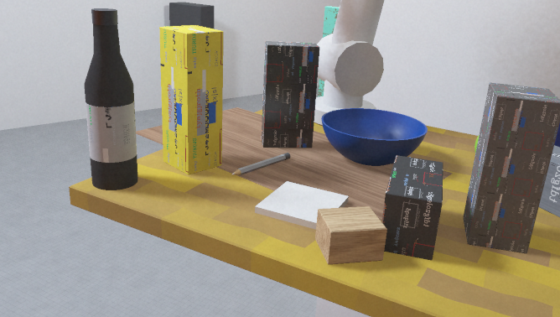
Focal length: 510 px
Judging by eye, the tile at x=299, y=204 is 0.66 m from the camera.
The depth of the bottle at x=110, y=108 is 0.66 m.
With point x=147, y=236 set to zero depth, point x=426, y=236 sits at -1.80 m.
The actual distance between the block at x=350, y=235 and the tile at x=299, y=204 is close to 0.13 m.
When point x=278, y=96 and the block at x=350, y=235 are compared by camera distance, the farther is point x=278, y=96.
